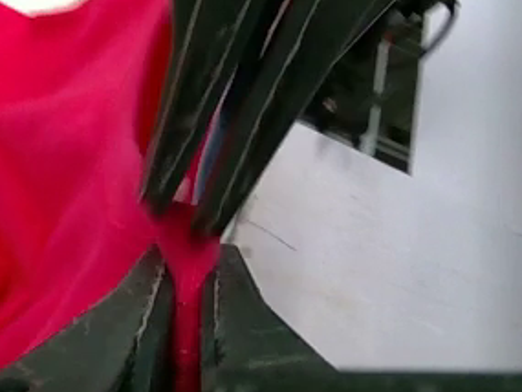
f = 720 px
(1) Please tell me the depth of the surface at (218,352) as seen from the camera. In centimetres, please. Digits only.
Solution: 8.8
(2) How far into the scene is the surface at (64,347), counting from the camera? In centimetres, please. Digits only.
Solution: 8.9
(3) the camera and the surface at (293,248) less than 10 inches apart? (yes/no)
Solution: no
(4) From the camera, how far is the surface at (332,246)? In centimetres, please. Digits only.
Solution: 50.6
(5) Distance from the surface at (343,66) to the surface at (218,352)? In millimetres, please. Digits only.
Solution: 504
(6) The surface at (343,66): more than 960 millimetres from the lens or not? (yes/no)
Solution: no
